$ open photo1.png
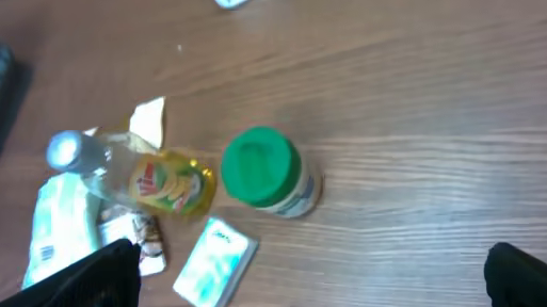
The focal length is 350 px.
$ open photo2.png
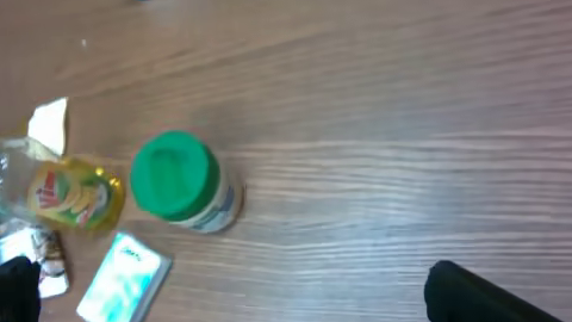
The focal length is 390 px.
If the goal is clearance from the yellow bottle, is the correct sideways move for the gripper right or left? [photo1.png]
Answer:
right
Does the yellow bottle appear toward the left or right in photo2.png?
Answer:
left
